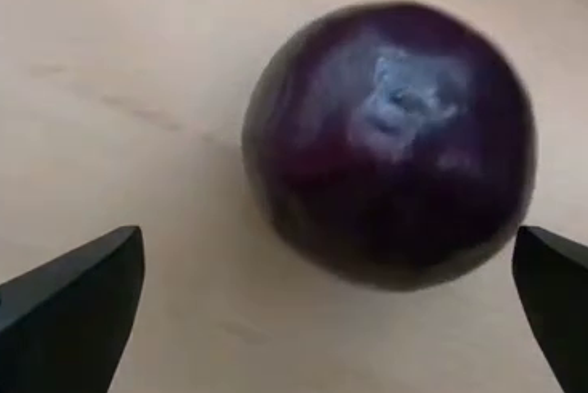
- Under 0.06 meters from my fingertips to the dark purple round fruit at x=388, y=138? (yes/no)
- yes
